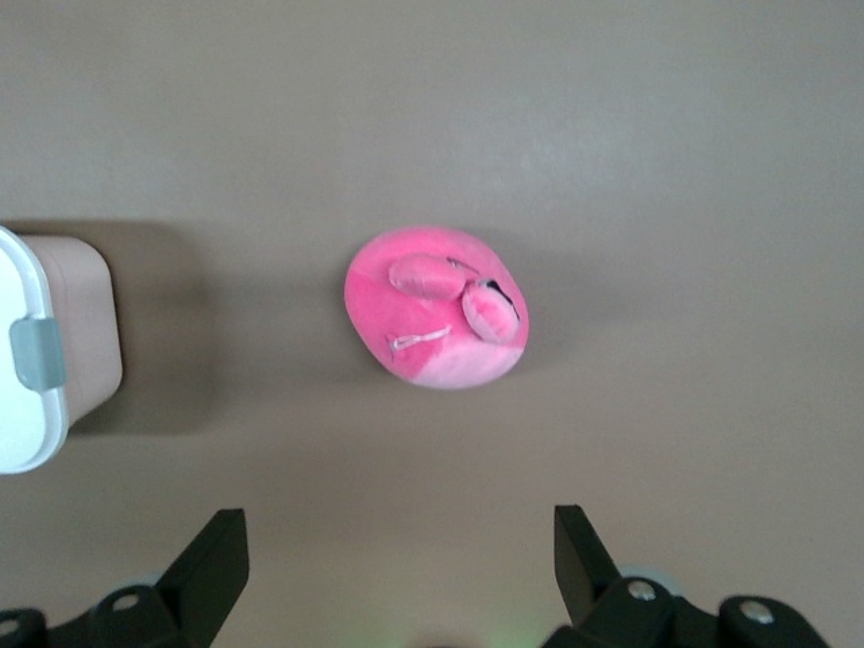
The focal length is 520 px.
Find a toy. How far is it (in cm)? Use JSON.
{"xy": [435, 308], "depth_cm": 42.8}
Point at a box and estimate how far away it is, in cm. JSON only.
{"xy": [54, 351], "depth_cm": 41.5}
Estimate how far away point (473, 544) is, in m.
0.649
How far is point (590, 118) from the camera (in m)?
0.531
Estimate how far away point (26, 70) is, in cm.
54.5
